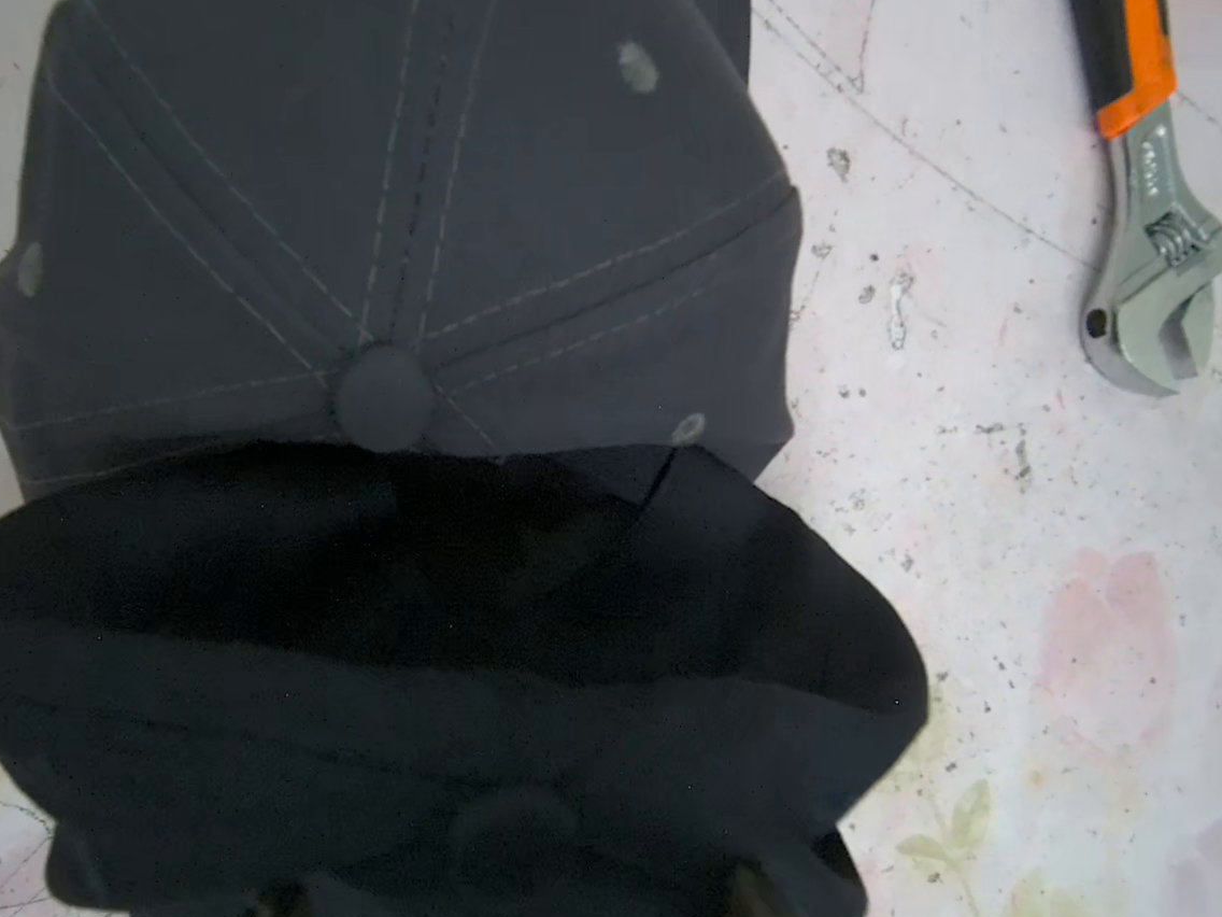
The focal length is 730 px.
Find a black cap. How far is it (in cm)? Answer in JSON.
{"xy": [408, 205], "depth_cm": 10.8}
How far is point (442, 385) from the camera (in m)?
0.118
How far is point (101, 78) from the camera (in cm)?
10.9
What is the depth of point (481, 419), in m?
0.123
